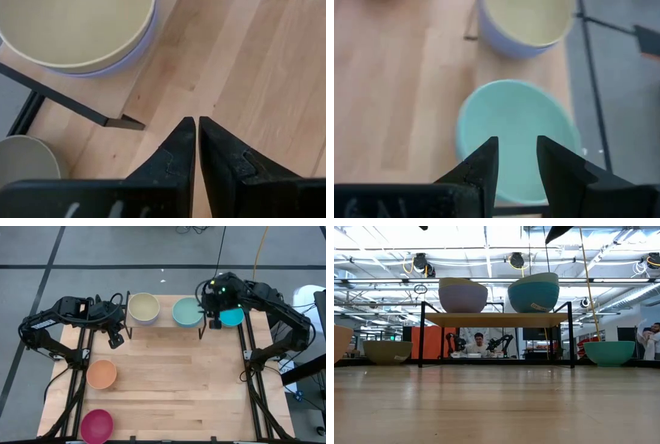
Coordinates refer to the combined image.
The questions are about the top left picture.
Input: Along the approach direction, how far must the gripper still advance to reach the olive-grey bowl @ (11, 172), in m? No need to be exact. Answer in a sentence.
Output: The fingertips would come level with the olive-grey bowl @ (11, 172) after a forward move of 0.24 m.
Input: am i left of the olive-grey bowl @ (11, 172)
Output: Nope
